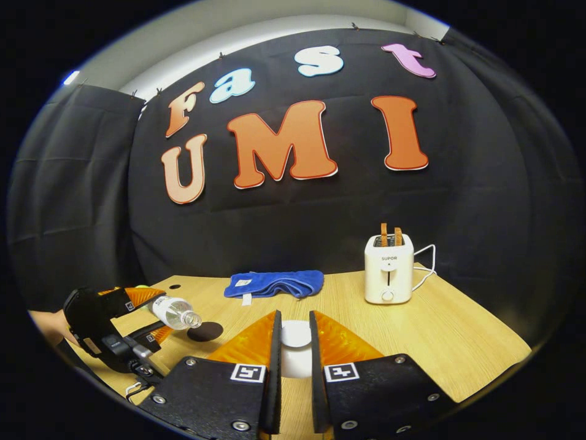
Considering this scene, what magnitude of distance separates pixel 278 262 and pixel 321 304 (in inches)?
9.69

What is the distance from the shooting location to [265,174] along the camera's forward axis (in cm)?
60.2

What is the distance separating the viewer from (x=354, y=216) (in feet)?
1.806

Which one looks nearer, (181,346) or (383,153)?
(181,346)

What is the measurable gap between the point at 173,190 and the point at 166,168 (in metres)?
0.135

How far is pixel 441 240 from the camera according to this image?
0.475 meters

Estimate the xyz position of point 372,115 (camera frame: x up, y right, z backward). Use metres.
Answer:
(0.359, 0.238, -0.477)

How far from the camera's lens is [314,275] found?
22.85 inches

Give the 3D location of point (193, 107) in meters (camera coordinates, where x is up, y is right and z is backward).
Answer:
(0.594, -0.457, -0.673)

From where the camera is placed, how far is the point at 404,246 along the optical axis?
1.168 feet

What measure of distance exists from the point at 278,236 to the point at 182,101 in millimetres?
917

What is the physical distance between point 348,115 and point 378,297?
22.34 inches

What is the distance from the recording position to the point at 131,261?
29.66 inches

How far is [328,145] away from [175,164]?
0.636 meters

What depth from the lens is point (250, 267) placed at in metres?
0.671

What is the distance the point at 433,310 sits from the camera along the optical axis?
0.930 feet

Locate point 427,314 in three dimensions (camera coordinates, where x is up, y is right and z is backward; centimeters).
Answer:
(-21.2, 27.3, -27.7)

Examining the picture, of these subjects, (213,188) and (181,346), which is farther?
(213,188)

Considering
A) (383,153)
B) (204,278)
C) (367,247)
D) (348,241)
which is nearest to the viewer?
(367,247)

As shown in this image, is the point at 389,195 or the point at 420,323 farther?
the point at 389,195

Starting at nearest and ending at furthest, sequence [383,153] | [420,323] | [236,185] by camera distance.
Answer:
[420,323]
[383,153]
[236,185]

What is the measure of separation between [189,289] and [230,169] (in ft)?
1.716

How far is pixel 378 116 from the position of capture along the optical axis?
1.543 feet
